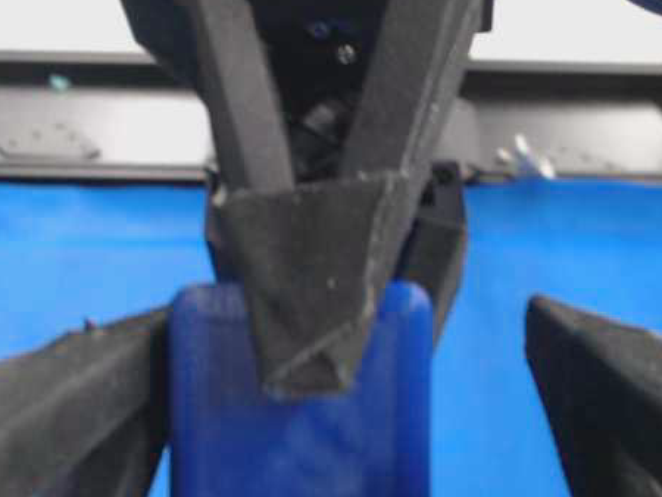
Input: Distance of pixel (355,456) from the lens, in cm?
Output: about 12.7 cm
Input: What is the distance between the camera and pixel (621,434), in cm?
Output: about 11.8 cm
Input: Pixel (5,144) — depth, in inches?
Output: about 28.6 in
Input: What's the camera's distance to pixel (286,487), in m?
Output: about 0.129 m
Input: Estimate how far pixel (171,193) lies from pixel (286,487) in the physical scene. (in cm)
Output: about 55.3 cm
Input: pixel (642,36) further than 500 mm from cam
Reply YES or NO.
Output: YES
